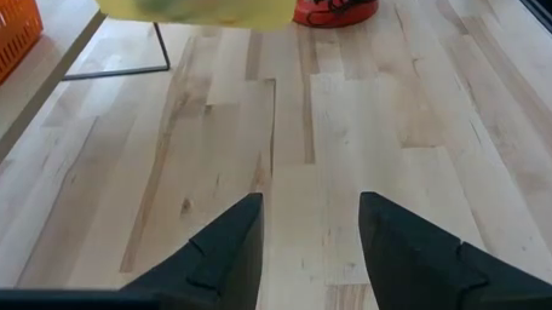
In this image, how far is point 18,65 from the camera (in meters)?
0.32

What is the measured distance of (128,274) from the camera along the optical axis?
342 millimetres

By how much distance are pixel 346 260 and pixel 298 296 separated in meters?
0.05

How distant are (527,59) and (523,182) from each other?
20.3 cm

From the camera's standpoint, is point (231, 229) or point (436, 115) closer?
point (231, 229)

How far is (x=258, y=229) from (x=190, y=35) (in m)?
0.59

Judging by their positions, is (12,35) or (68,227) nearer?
(12,35)

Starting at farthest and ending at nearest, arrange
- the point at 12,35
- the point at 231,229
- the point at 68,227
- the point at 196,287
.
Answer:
1. the point at 68,227
2. the point at 12,35
3. the point at 231,229
4. the point at 196,287

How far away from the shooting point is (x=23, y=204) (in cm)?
41.3

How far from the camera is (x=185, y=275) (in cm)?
6.2

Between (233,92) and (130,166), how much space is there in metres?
0.16

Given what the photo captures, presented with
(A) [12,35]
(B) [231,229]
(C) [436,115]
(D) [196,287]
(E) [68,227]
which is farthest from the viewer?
(C) [436,115]

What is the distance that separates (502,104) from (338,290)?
0.28m

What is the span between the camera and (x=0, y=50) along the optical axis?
30.1 centimetres

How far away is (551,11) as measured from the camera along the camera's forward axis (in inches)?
28.58

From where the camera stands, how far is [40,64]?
1.049ft

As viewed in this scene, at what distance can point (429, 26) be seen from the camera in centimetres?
55.3

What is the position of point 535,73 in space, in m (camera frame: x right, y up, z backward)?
(0.308, 0.097, -0.455)

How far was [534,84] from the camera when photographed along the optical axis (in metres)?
0.44

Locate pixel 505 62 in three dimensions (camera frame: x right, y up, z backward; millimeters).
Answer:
(283, 114, -475)

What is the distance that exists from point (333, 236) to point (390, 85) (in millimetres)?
223

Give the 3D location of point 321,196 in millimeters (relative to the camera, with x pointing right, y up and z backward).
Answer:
(43, -39, -373)
